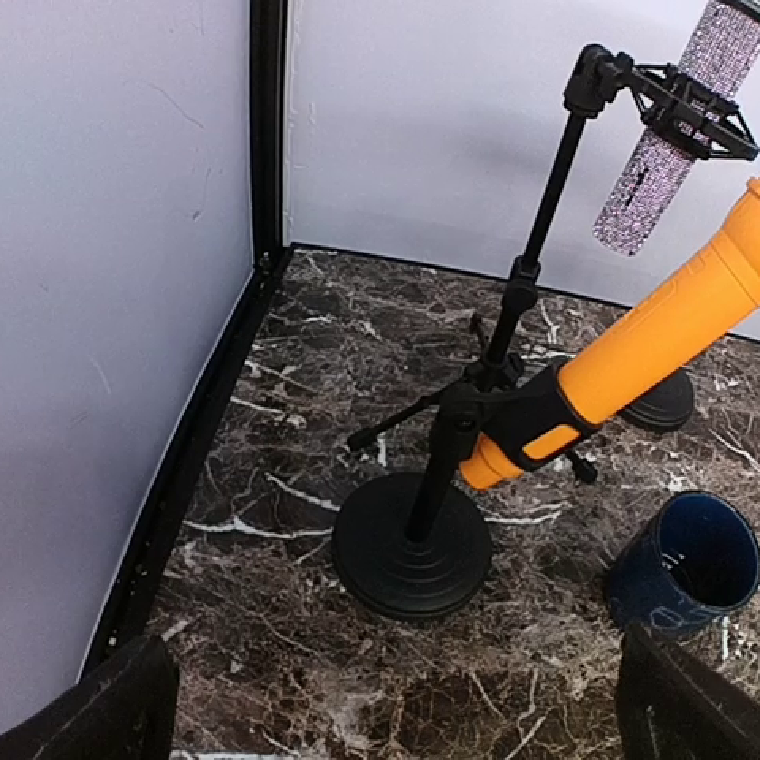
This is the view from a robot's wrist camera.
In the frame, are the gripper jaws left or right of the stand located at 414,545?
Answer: left
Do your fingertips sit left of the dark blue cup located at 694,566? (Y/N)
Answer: Y
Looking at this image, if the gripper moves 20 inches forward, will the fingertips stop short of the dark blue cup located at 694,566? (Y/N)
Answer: N
